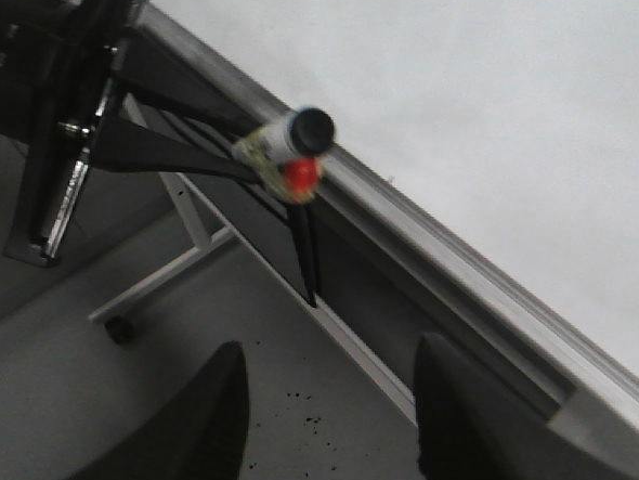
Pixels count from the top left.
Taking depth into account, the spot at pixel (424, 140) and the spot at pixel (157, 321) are 110.0 centimeters apart.
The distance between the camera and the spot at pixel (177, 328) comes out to 124.7 centimeters.
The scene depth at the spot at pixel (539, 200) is 24.4 centimeters.
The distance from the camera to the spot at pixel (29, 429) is 114.8 centimeters.
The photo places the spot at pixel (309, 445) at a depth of 107.0 centimeters.
